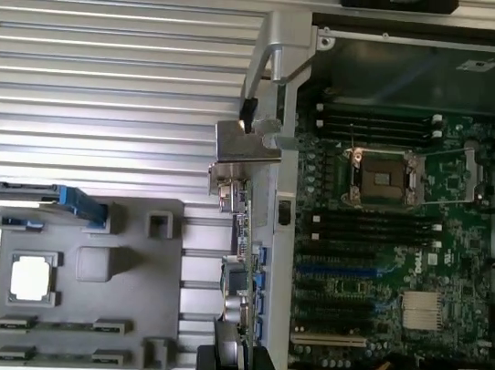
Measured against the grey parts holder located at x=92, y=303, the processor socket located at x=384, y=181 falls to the right in the image.
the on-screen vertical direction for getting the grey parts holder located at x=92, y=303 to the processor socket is up
